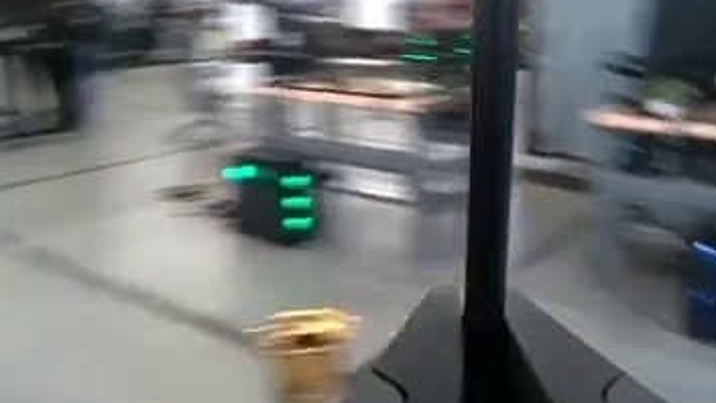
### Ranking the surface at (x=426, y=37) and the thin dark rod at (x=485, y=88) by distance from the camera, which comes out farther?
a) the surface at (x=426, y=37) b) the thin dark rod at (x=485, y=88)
a)

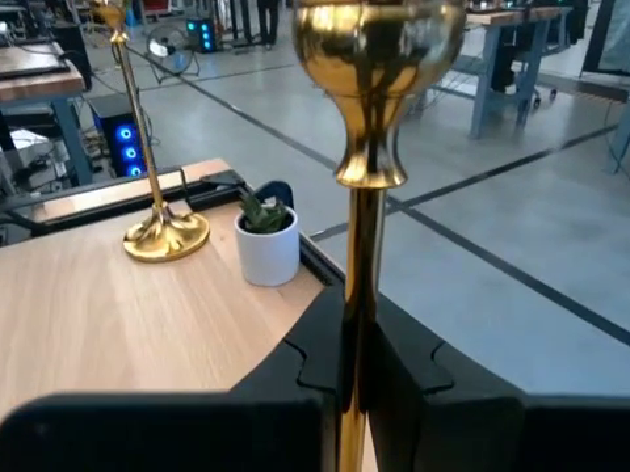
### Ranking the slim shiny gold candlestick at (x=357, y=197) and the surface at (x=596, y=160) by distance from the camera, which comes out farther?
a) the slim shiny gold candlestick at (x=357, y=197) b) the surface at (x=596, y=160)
b)

